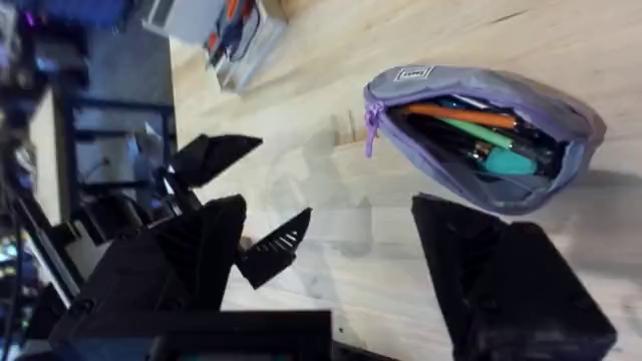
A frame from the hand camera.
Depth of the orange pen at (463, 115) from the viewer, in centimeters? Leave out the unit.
34.2

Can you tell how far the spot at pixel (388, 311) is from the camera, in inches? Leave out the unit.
19.0

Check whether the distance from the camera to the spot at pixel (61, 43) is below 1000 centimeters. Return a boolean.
True

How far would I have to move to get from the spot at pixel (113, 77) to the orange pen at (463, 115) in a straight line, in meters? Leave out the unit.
4.928

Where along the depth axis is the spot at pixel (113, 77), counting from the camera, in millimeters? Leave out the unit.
4353

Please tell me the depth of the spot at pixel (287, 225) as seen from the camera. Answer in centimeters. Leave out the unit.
41.3

